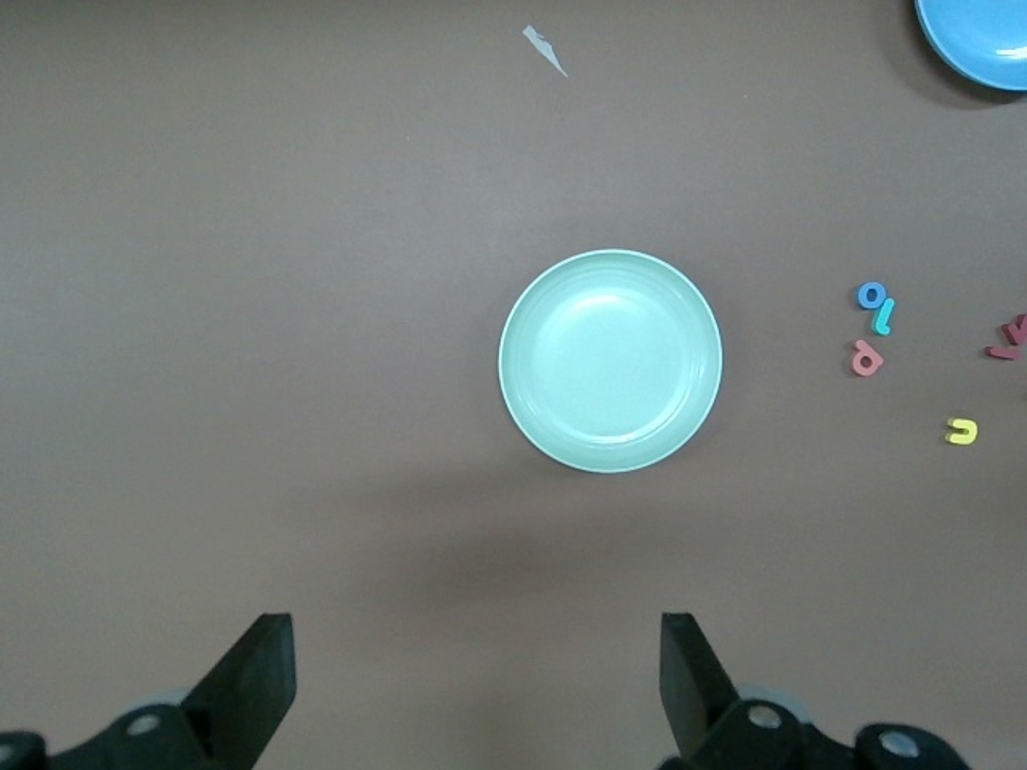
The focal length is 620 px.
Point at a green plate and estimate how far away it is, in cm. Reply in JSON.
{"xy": [612, 360], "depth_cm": 56.5}
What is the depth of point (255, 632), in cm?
13.7
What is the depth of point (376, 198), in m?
0.553
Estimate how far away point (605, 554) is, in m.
0.591
